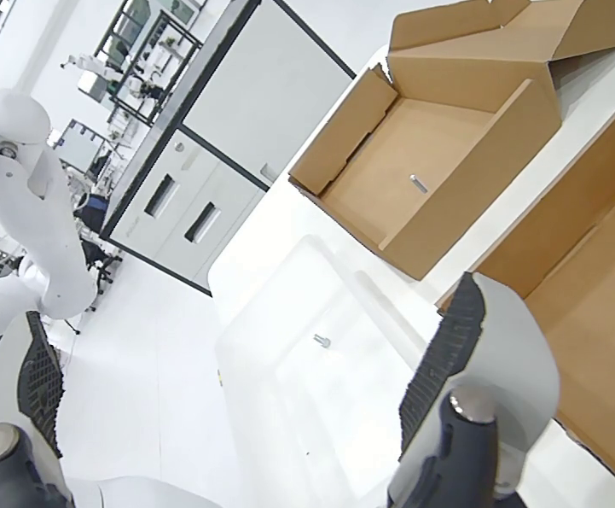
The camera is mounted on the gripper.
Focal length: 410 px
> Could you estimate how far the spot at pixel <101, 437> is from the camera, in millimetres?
2663 millimetres
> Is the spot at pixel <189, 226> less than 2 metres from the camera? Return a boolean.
true
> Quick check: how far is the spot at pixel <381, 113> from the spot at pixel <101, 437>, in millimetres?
2974 millimetres
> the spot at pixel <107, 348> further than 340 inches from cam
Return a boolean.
false
